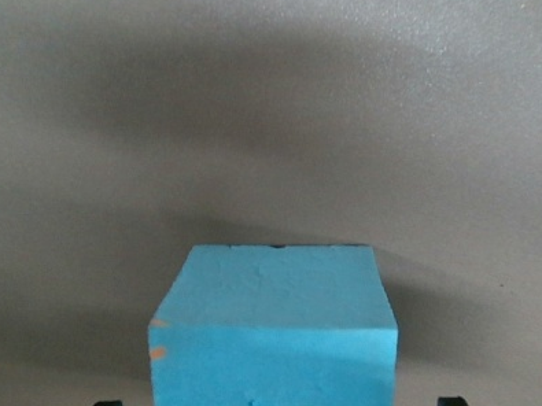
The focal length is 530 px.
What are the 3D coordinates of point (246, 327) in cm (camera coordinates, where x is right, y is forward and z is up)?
(-0.6, 13.0, -3.0)

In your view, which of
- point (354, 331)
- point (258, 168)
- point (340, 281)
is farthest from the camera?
point (258, 168)

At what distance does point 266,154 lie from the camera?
17.4 centimetres

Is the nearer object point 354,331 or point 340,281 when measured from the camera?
point 354,331

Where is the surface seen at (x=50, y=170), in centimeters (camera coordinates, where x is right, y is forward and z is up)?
(-7.2, 18.1, 1.1)

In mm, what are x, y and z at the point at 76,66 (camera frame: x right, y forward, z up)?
(-60, 171, 43)

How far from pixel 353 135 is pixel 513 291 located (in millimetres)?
80

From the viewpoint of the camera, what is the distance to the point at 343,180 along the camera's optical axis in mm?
174

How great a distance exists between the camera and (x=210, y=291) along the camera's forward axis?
0.493 ft

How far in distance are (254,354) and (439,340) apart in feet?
0.283

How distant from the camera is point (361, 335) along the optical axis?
12.8cm

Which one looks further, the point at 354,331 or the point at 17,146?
the point at 17,146

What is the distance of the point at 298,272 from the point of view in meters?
0.161

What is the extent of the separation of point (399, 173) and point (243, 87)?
57 millimetres

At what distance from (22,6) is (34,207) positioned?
0.064 m

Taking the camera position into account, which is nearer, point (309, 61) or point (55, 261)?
point (309, 61)

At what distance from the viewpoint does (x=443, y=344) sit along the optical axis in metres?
0.187

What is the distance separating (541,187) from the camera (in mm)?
169

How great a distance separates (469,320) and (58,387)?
15.3 centimetres

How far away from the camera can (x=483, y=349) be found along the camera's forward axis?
0.611 feet

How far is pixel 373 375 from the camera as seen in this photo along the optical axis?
13.0 centimetres

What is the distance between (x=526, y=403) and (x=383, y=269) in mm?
79

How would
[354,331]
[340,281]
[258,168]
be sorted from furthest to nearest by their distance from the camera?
[258,168] > [340,281] > [354,331]
